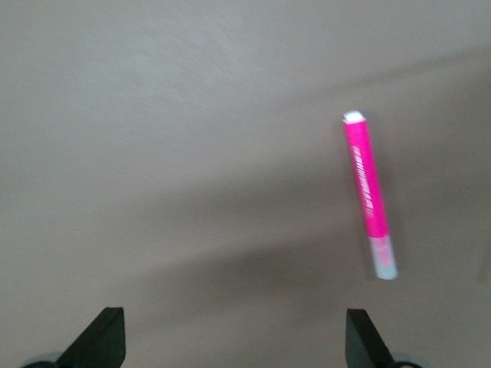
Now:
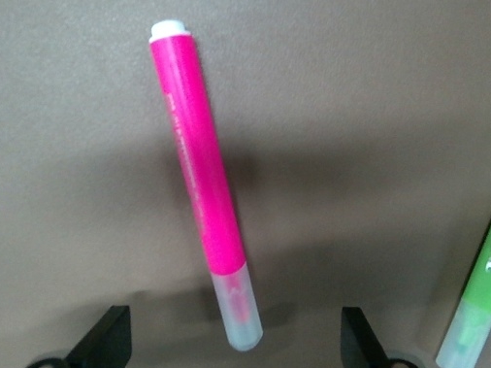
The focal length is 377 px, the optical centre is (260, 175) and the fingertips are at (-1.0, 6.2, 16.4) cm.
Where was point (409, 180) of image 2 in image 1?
[472, 184]
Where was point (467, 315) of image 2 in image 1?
out of view
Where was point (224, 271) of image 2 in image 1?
[378, 235]
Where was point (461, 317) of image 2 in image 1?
out of view
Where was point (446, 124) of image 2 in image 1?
out of view
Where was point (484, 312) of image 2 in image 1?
out of view
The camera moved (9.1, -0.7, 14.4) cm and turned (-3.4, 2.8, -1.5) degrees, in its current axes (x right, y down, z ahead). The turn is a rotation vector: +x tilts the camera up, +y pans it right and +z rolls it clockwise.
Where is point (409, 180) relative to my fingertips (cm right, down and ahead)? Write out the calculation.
Same point in image 1: (472, 184)
Lens distortion: small, but there's too little parallax to triangulate reliably
Estimated depth ≈ 16.3 cm
Right of the camera = (x − centre x) × depth ÷ focal length = (409 − 260) × 16.3 ÷ 377 = 6.4 cm
Down from the camera = (y − centre y) × depth ÷ focal length = (180 − 175) × 16.3 ÷ 377 = 0.2 cm
Offset = (right, down, depth) − fingertips = (6.4, 0.2, 16.3) − (-1.0, 6.2, 16.4) = (7.4, -6.0, -0.1) cm
Between the fingers? no
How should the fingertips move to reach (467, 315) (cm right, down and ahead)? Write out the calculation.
Same point in image 1: out of view, so can't triangulate
Estimated depth ≈ 17.3 cm
Right of the camera = (x − centre x) × depth ÷ focal length = (467 − 260) × 17.3 ÷ 377 = 9.5 cm
Down from the camera = (y − centre y) × depth ÷ focal length = (315 − 175) × 17.3 ÷ 377 = 6.4 cm
Offset = (right, down, depth) − fingertips = (9.5, 6.4, 17.3) − (-1.0, 6.2, 16.4) = (10.5, 0.2, 0.9) cm
Between the fingers? no
